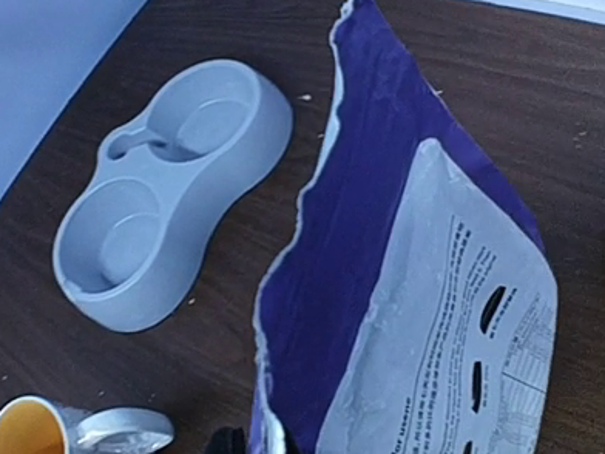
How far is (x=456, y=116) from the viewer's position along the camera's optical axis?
46.6 cm

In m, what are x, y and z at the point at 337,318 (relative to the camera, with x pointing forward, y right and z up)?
(0.105, 0.007, -0.019)

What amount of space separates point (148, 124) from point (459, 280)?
1.464ft

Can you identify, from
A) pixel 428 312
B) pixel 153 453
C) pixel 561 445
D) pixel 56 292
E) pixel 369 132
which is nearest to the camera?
pixel 369 132

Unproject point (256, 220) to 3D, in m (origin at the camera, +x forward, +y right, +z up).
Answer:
(0.489, -0.043, 0.007)

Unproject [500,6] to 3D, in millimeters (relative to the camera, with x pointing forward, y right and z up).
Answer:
(506, 221, 230)

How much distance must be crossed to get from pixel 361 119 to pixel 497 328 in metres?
0.11

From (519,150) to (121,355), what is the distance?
0.41 m

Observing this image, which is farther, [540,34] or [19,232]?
[19,232]

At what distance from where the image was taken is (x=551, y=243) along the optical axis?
38.8cm

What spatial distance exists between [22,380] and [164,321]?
7.41 inches

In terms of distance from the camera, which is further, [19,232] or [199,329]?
[19,232]

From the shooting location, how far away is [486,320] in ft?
0.54

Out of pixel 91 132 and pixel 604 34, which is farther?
pixel 91 132

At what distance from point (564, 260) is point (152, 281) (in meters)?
0.34

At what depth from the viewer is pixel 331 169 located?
0.323 feet

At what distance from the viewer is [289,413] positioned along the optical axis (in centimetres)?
9.5

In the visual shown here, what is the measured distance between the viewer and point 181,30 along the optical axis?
0.67 metres

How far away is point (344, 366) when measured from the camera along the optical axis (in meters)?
0.11

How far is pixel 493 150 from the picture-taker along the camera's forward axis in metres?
0.44

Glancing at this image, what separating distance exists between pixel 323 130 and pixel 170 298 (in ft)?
0.71

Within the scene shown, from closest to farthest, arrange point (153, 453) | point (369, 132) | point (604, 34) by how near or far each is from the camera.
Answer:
point (369, 132) < point (153, 453) < point (604, 34)

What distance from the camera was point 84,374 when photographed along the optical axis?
0.47m
